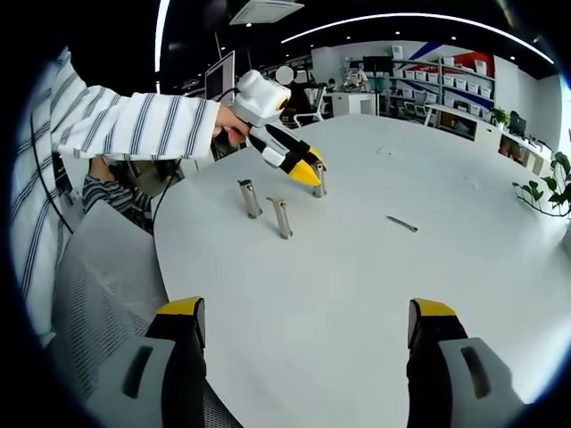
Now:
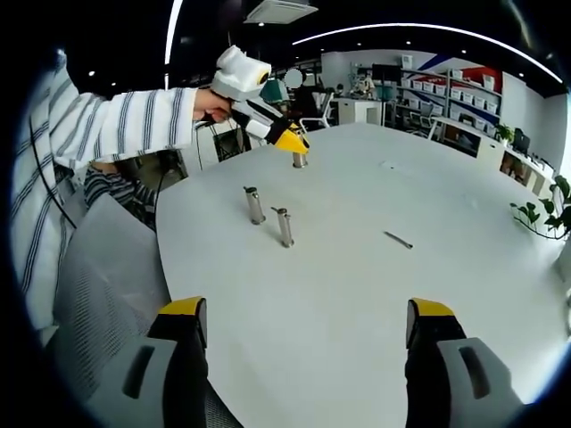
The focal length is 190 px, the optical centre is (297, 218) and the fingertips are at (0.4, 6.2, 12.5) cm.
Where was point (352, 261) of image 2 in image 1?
[355, 249]
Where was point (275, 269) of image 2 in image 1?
[274, 263]
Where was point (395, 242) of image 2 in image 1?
[399, 226]
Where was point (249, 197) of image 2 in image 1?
[243, 190]
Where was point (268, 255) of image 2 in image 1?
[266, 249]
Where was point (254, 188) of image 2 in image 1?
[248, 180]
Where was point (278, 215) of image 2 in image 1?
[274, 205]
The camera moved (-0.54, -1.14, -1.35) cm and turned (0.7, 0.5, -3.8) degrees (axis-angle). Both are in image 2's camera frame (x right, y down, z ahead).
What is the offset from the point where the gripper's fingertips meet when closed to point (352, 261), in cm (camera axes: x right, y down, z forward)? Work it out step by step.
Match in image 1: (355, 249)
Lens distortion: small
Without the rotation = (355, 249) rotated by (-0.7, -0.5, 3.8) degrees = (351, 255)
Shift in y = 255 - 261 = -6 px, too small to triangulate
Depth ≈ 25.1 cm
Right of the camera ≈ 7.7 cm
Down from the camera ≈ 6.0 cm
Offset = (right, down, depth) - fingertips = (7.7, 6.0, 25.1) - (0.4, 6.2, 12.5) = (7.3, -0.2, 12.6) cm
Between the fingers? no
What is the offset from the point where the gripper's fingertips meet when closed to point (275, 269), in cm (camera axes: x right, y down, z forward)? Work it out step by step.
Match in image 1: (274, 263)
Lens distortion: small
Without the rotation = (274, 263) rotated by (-0.7, -0.5, 3.8) degrees = (269, 264)
Shift in x = 269 - 275 = -6 px, too small to triangulate
Depth ≈ 25.2 cm
Right of the camera ≈ -3.1 cm
Down from the camera ≈ 7.0 cm
Offset = (right, down, depth) - fingertips = (-3.1, 7.0, 25.2) - (0.4, 6.2, 12.5) = (-3.5, 0.8, 12.7) cm
Between the fingers? no
